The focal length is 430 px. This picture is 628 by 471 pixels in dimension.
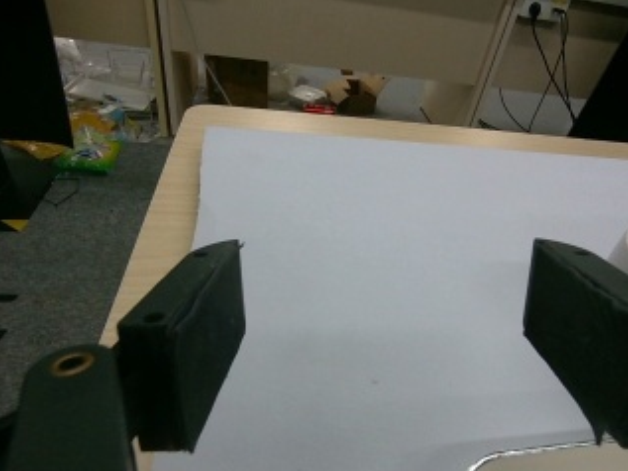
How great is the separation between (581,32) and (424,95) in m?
0.835

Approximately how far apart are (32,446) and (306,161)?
1.047 ft

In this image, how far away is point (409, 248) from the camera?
0.286 metres

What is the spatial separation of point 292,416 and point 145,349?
0.447ft

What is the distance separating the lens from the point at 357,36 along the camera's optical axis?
1.506m

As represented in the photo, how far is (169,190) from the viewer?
338mm

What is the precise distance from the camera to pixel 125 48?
208.8 cm

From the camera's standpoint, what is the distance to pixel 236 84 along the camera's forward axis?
71.55 inches

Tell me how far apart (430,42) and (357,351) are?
156.0 cm

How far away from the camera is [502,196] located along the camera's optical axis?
348 millimetres

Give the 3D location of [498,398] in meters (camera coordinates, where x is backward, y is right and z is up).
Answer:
(-0.202, 0.090, -0.080)

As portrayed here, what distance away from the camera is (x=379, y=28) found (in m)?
1.489

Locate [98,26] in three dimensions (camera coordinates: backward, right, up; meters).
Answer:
(-1.487, -0.711, 0.694)

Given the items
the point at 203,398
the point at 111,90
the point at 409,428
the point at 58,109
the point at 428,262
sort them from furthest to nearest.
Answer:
the point at 111,90
the point at 58,109
the point at 428,262
the point at 409,428
the point at 203,398

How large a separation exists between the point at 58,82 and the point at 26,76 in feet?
0.225

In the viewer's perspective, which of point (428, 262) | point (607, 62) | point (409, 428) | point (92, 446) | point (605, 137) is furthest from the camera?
point (607, 62)

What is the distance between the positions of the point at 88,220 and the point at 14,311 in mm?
344

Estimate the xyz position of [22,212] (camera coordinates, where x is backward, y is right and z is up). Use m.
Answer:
(-1.295, -0.825, 0.065)

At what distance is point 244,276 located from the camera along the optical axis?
0.253 m

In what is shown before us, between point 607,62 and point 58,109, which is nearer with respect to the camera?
point 58,109

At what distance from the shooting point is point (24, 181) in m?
1.395

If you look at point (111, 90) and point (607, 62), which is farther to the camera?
point (111, 90)

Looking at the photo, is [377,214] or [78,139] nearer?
[377,214]
